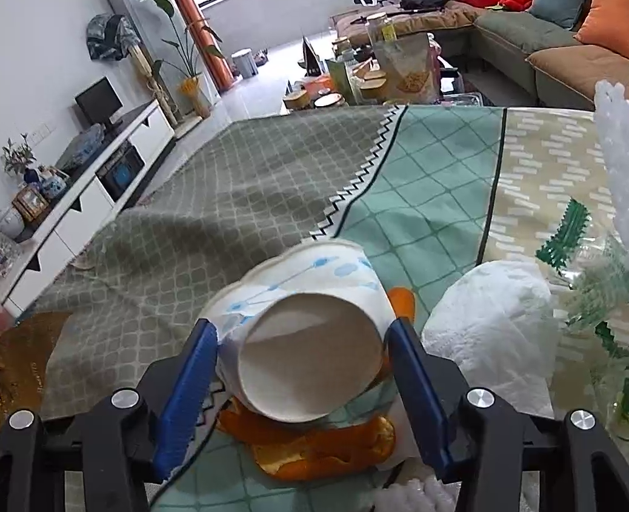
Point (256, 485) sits 13.1 cm from the camera.
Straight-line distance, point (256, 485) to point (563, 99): 148.1 cm.
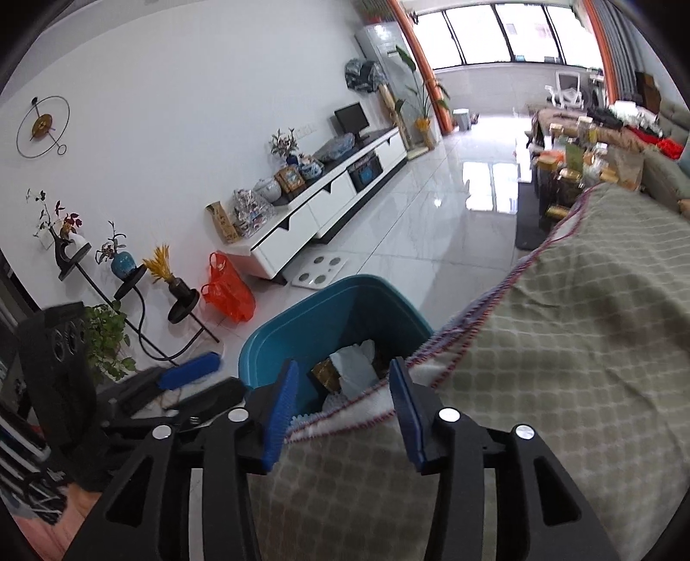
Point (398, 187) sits 208.7 cm from the camera.
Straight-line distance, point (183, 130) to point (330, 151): 117.3 cm.
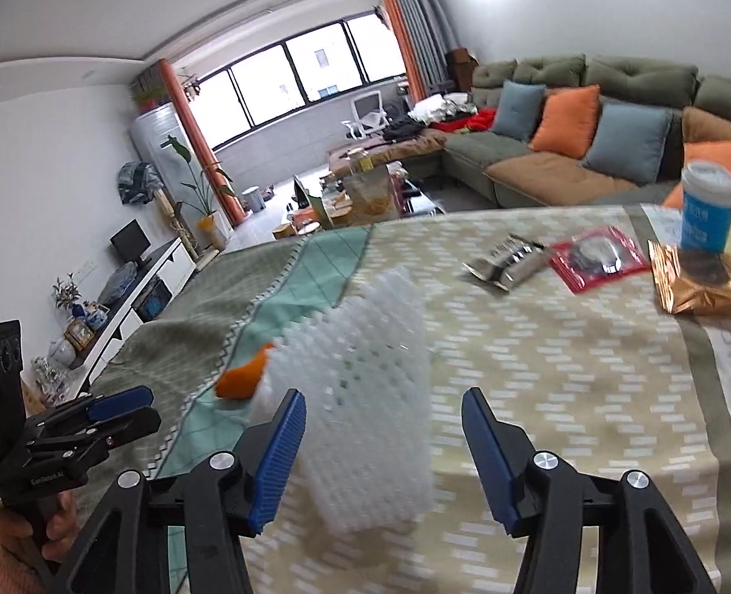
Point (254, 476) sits 7.2 cm from the camera.
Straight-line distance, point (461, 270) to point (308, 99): 499.3 cm.
